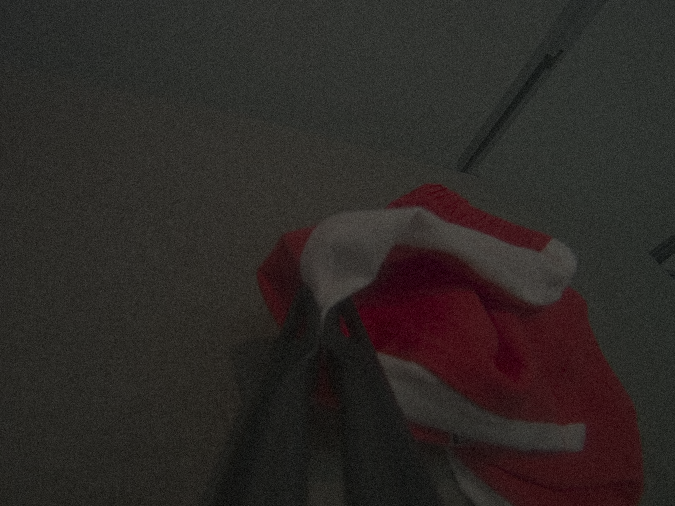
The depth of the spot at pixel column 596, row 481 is 0.148 m.
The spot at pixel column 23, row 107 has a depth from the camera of 0.212 m.
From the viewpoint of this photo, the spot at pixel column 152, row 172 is 0.209 m away.
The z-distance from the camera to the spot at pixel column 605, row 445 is 0.163 m.
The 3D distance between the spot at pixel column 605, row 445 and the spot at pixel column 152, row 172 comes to 0.287 m.
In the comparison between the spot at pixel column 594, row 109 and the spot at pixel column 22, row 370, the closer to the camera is the spot at pixel column 22, row 370.
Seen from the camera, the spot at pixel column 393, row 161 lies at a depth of 0.360 m.
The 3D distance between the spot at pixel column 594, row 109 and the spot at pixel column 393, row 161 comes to 0.629 m.
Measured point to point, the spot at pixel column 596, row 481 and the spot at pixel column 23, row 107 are 0.379 m apart.
